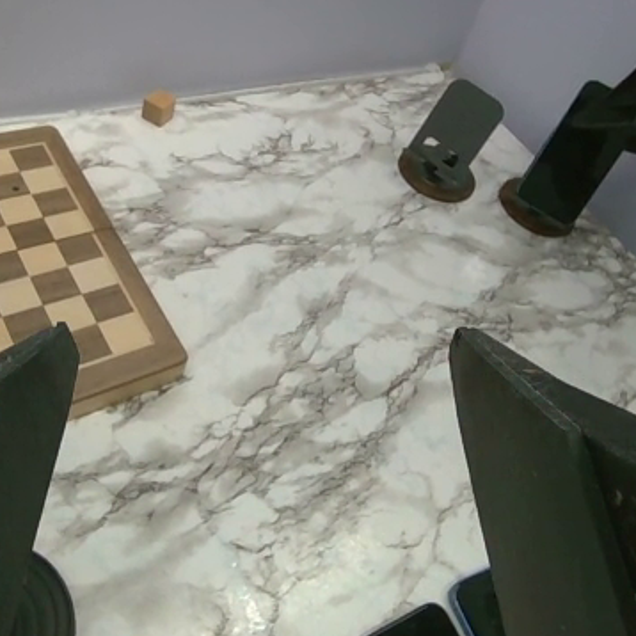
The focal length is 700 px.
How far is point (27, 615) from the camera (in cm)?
40.1
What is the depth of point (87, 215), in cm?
59.8
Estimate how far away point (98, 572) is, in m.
0.44
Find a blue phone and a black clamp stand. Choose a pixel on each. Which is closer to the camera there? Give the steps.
Blue phone: pixel (473, 601), depth ≈ 47.8 cm
Black clamp stand: pixel (437, 160), depth ≈ 75.9 cm
Depths: 47.8 < 75.9
Closer: blue phone
